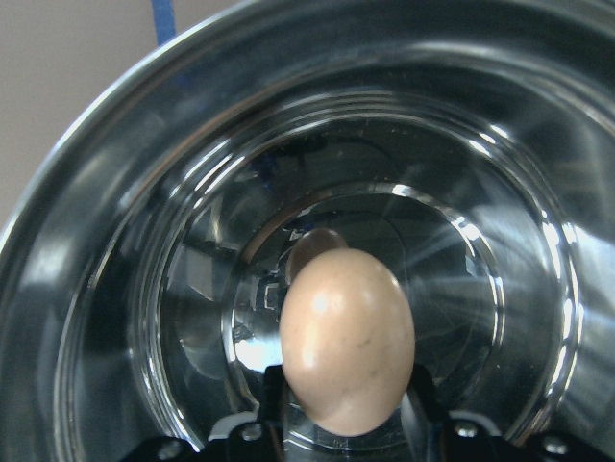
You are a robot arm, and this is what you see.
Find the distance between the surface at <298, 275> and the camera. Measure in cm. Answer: about 15.9 cm
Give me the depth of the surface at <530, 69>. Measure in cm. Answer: about 13.1 cm
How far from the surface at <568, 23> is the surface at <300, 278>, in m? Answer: about 0.107 m
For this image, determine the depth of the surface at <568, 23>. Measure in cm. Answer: about 11.2 cm
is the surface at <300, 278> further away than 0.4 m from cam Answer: no
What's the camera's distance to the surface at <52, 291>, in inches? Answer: about 4.7 in
